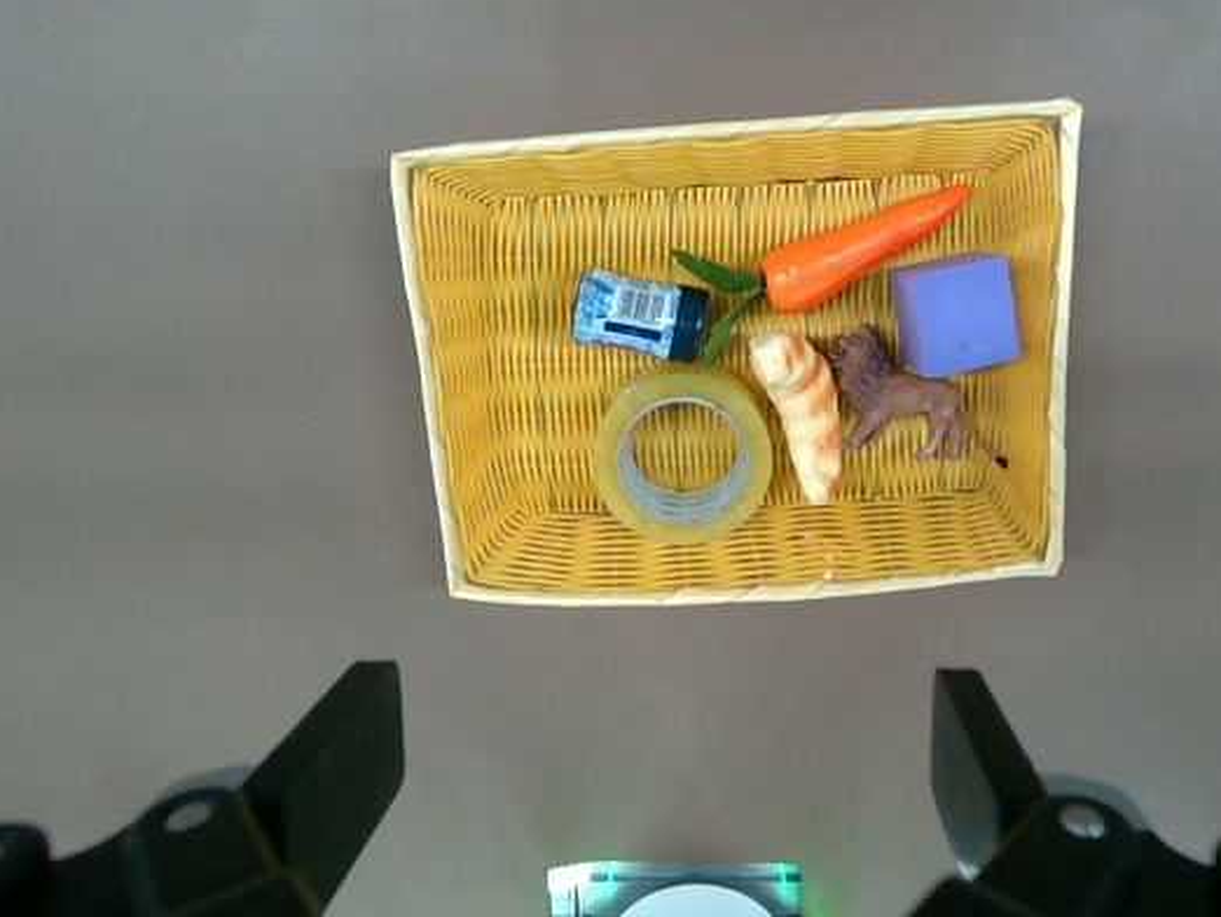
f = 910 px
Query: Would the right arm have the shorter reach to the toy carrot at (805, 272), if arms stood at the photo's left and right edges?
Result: Yes
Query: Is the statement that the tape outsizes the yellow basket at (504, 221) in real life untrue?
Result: Yes
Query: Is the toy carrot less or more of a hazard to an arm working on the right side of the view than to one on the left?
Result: More
